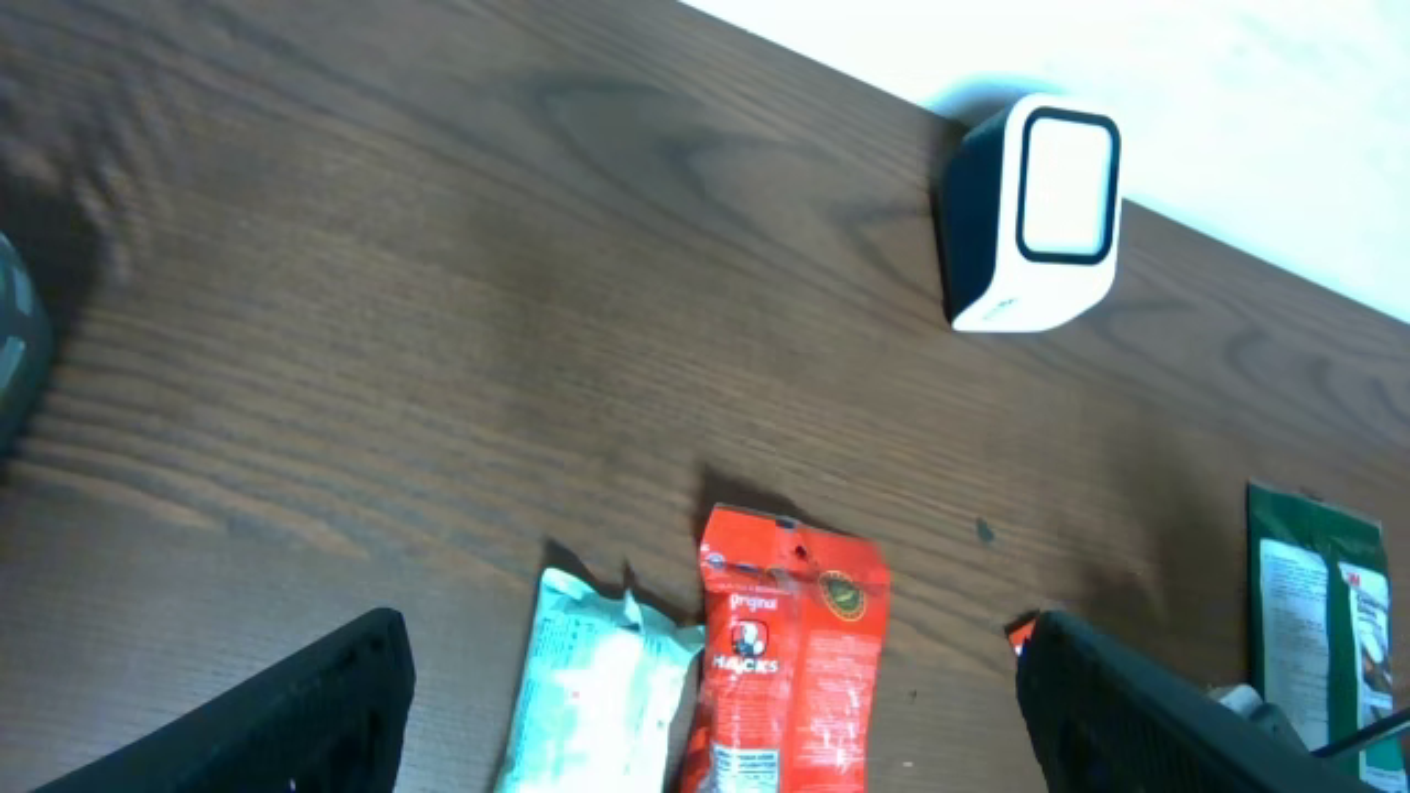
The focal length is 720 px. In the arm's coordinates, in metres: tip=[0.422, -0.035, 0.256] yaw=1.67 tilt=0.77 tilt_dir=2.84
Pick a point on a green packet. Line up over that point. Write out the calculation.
Green packet: at (609, 650)
Going straight down, the gripper lands at: (509, 594)
Offset right in the picture: about 0.042 m
Offset up in the picture: about -0.023 m
Picture right, in the arm's axes = (cos(yaw), sin(yaw)) = (cos(1.67), sin(1.67)) = (-0.099, 0.995)
Picture up, in the arm's axes = (-sin(yaw), cos(yaw)) = (-0.995, -0.099)
Move = offset right * picture right + offset up * picture up = 0.042 * (-0.099, 0.995) + (-0.023) * (-0.995, -0.099) = (0.019, 0.044) m
Goal = tip + move = (0.422, -0.035) + (0.019, 0.044) = (0.441, 0.009) m
Length of the move = sqrt(0.019^2 + 0.044^2) = 0.048 m
Lined up before moving (within 0.02 m)? 0.048 >= 0.02, so no
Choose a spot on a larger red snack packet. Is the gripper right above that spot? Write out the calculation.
Larger red snack packet: at (796, 576)
Going straight down, the gripper lands at: (509, 594)
Offset right in the picture: about 0.134 m
Offset up in the picture: about 0.010 m
Picture right, in the arm's axes = (cos(yaw), sin(yaw)) = (cos(1.67), sin(1.67)) = (-0.099, 0.995)
Picture up, in the arm's axes = (-sin(yaw), cos(yaw)) = (-0.995, -0.099)
Move = offset right * picture right + offset up * picture up = 0.134 * (-0.099, 0.995) + 0.010 * (-0.995, -0.099) = (-0.023, 0.132) m
Goal = tip + move = (0.422, -0.035) + (-0.023, 0.132) = (0.399, 0.097) m
Length of the move = sqrt((-0.023)^2 + 0.132^2) = 0.134 m
Lined up (within 0.02 m)? 0.134 >= 0.02, so no
